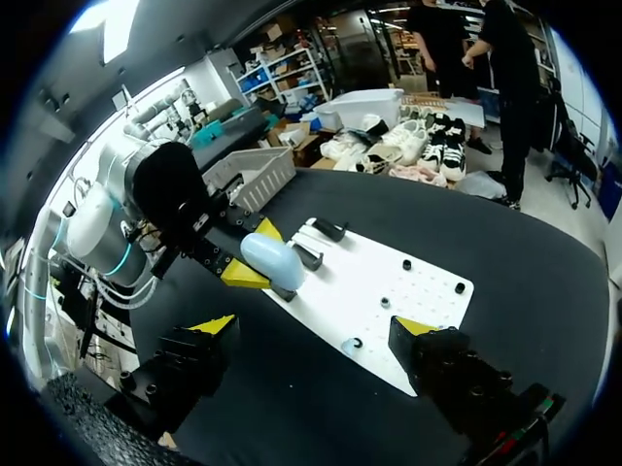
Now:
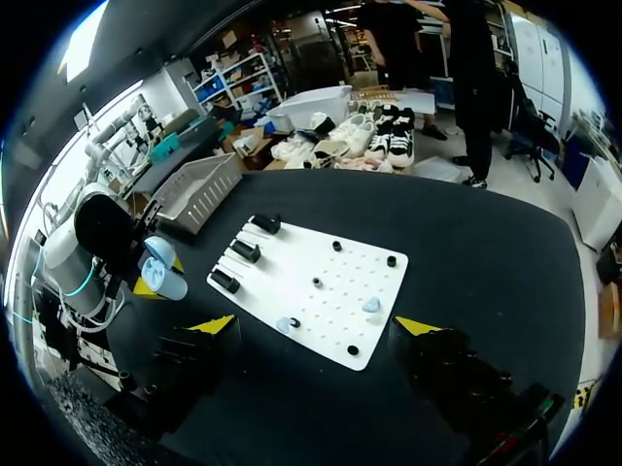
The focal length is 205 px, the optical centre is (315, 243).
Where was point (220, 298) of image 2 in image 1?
[271, 305]
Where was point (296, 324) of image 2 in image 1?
[359, 345]
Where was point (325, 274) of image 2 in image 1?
[392, 293]
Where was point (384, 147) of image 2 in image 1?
[437, 157]
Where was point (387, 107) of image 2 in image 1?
[439, 116]
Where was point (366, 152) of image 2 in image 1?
[419, 161]
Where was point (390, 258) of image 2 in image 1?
[459, 285]
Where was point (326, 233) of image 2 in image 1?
[393, 248]
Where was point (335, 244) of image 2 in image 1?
[406, 262]
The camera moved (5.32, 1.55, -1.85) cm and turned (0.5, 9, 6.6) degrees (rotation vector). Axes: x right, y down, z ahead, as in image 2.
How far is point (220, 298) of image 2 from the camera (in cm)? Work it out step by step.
Same point in image 1: (271, 305)
Lens distortion: too large to triangulate
Depth by eye ≈ 31.1 cm
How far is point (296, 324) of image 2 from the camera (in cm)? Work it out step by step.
Same point in image 1: (359, 345)
Lens distortion: too large to triangulate
Depth by eye ≈ 23.5 cm
